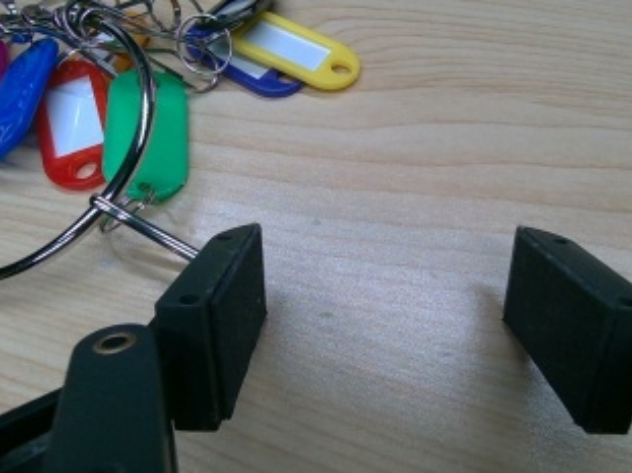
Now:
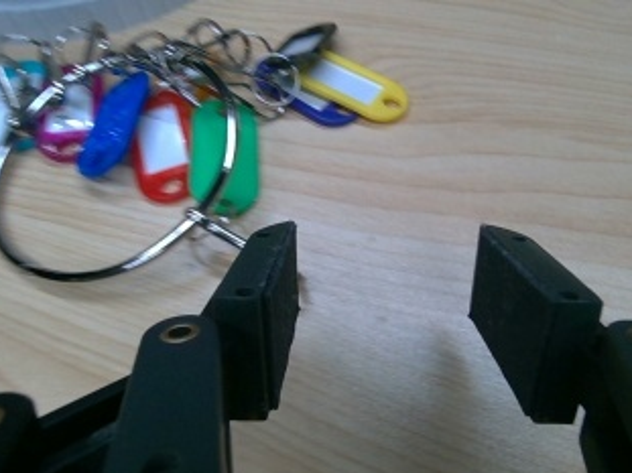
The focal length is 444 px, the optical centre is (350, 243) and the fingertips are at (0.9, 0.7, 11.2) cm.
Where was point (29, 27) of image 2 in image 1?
out of view
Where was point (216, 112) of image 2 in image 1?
[136, 84]
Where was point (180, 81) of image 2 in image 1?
[92, 48]
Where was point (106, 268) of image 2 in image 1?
out of view
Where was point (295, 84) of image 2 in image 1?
[230, 49]
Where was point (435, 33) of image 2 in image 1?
out of view
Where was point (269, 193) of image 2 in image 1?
[199, 175]
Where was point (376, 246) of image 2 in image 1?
[321, 231]
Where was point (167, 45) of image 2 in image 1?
[71, 4]
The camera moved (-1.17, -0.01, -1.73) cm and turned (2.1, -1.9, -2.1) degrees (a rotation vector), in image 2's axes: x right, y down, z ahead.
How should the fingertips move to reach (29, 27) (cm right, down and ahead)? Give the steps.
Same point in image 1: out of view, so can't triangulate
Depth by eye ≈ 18.3 cm
Right of the camera ≈ -13.4 cm
Down from the camera ≈ -9.0 cm
From the fingertips = (right, down, depth) - fingertips = (-13.4, -9.0, 18.3) - (0.9, 0.7, 11.2) = (-14.3, -9.7, 7.1) cm
Would closing now pinch that exact spot? no
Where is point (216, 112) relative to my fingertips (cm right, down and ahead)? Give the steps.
Same point in image 1: (136, 84)
Lens distortion: small
With the camera's turn undone = (136, 84) rotated by (-2.1, 1.9, 2.1) degrees = (162, 97)
Parallax in x = 162 - 216 = -54 px
Pixels from centre = 162 - 350 = -188 px
Depth = (focal length × move right - pixels from centre × move ahead) / parallax = (444 × (-1.17) - (-188) × (-1.73)) / (-54) = (-519.48 - 325.24) / (-54) = -844.72 / (-54) = 15.6 cm
Right of the camera = (x - centre x) × depth / focal length = (216 - 350) × 15.6 / 444 = -4.7 cm
Down from the camera = (y - centre y) × depth / focal length = (112 - 243) × 15.6 / 444 = -4.6 cm
From the fingertips = (right, down, depth) - fingertips = (-4.7, -4.6, 15.6) - (0.9, 0.7, 11.2) = (-5.6, -5.3, 4.4) cm
Would closing now pinch that exact spot? no
